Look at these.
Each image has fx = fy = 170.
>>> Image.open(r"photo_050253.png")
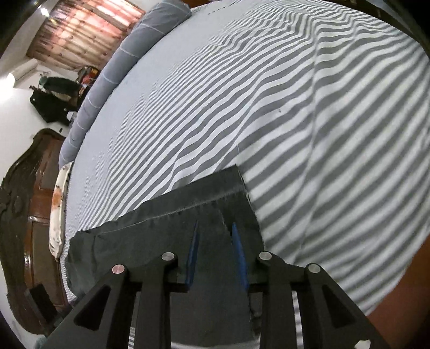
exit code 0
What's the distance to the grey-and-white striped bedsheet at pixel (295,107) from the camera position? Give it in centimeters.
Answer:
13.0 centimeters.
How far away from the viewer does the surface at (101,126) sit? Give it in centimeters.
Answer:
54.4 centimeters.
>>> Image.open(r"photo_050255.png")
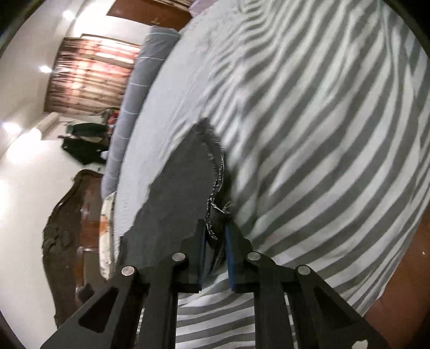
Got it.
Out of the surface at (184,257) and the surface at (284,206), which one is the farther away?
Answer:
The surface at (284,206).
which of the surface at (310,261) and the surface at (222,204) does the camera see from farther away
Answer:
The surface at (222,204).
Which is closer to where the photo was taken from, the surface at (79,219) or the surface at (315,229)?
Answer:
The surface at (315,229).
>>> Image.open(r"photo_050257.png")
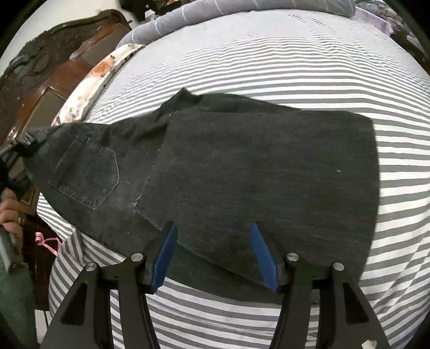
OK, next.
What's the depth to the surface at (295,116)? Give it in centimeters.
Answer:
16.6 centimeters.
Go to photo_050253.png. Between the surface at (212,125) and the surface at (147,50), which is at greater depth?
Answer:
The surface at (147,50).
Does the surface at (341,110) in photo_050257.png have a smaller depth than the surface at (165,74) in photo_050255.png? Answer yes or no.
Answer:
Yes.
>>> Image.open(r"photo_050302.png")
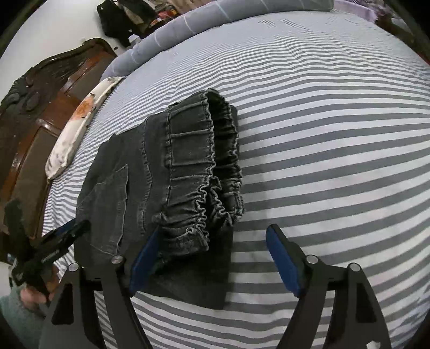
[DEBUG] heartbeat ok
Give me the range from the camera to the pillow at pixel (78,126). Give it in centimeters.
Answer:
52.6 centimeters.
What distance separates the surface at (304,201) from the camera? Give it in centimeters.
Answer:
12.0 centimeters.
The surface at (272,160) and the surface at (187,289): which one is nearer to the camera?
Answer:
The surface at (187,289).
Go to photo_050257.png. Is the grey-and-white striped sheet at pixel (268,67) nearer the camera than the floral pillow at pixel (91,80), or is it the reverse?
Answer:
The grey-and-white striped sheet.
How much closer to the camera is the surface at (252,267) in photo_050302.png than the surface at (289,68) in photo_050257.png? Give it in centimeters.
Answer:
9.8 centimeters.
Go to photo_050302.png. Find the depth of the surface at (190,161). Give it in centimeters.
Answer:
13.6 centimeters.
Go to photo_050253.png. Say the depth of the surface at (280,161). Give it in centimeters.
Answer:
12.8 centimeters.
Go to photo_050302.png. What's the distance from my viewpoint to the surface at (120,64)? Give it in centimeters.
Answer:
72.3 centimeters.
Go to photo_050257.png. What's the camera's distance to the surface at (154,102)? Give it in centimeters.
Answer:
28.9 centimeters.
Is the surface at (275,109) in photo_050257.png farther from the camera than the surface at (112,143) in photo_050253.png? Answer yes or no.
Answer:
No.
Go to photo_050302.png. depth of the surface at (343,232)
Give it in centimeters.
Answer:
9.4 centimeters.
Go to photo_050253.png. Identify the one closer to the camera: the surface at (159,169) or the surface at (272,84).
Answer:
The surface at (272,84).
